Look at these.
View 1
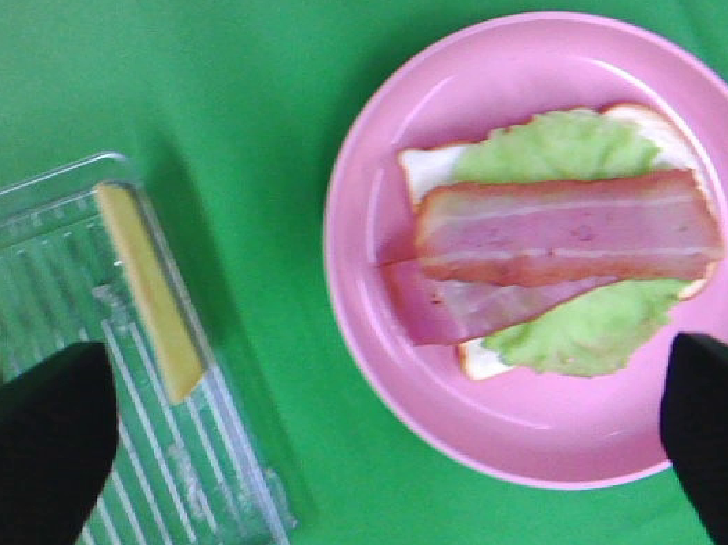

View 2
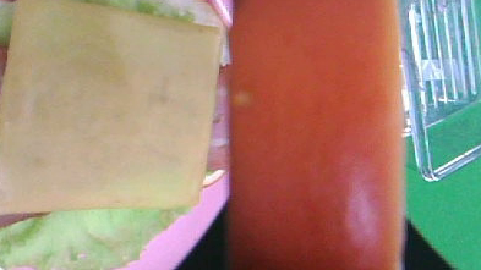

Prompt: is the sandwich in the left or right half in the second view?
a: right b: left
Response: b

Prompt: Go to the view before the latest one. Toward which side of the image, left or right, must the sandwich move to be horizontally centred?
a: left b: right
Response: a

